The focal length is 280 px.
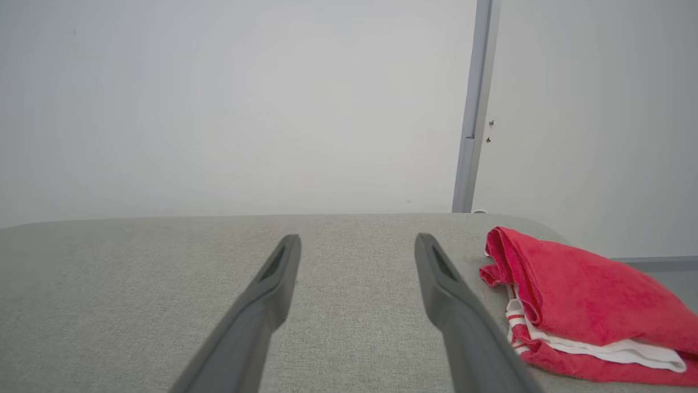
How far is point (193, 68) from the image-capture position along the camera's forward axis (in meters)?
0.555

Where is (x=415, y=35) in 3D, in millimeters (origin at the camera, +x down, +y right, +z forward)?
(-308, 128, 531)

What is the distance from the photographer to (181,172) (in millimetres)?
645

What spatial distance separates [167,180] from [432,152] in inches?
24.09

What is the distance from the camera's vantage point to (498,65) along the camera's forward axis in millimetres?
562

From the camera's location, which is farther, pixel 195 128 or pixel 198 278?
pixel 195 128

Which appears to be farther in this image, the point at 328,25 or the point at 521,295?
the point at 328,25

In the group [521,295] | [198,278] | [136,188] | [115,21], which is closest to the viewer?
[521,295]

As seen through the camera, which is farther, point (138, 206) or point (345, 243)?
point (138, 206)

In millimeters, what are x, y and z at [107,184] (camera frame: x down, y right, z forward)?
(-28, -573, 658)

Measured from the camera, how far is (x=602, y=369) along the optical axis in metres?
0.215

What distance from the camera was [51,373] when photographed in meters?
0.230

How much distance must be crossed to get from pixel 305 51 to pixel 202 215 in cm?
45.0

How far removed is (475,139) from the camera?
0.615 m

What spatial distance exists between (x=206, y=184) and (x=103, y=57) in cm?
32.0

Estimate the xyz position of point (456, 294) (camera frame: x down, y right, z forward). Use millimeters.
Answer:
(27, 29, 76)

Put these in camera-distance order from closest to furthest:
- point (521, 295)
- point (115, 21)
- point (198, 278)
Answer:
point (521, 295) < point (198, 278) < point (115, 21)

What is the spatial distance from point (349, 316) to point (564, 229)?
70.9cm

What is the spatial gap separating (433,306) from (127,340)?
0.307m

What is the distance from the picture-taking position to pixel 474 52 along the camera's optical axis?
544mm

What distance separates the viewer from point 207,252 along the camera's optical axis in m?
0.379

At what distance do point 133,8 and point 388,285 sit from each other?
671 mm

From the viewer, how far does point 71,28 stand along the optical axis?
1.717 feet
